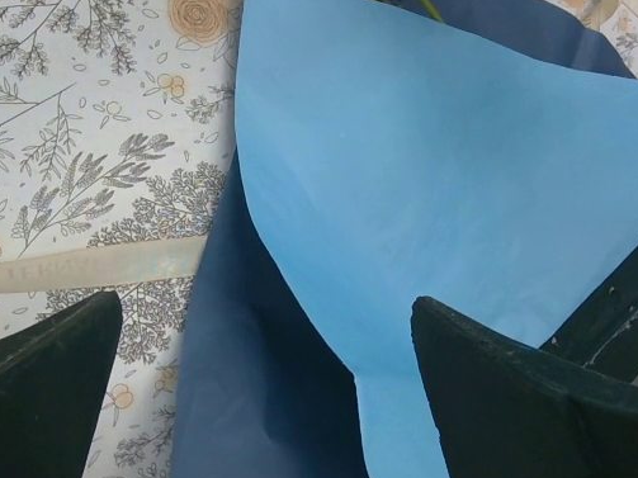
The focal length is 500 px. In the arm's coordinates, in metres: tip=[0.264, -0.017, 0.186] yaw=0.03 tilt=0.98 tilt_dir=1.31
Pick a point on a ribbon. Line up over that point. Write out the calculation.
Ribbon: at (170, 259)
Spot straight below the gripper: (159, 284)
Offset right in the image: about 0.007 m
Offset up in the image: about 0.015 m
Image right, in the arm's axes = (cos(yaw), sin(yaw)) = (cos(0.03), sin(0.03)) = (1.000, 0.030)
Image up, in the arm's axes = (-sin(yaw), cos(yaw)) = (-0.030, 1.000)
Move = offset right * image right + offset up * image up = 0.007 * (1.000, 0.030) + 0.015 * (-0.030, 1.000) = (0.007, 0.015) m
New position = tip + move = (0.264, -0.017) + (0.007, 0.015) = (0.271, -0.002) m
Length of the move = sqrt(0.007^2 + 0.015^2) = 0.017 m
Lined up to begin with (within 0.02 m)? 0.017 < 0.02, so yes
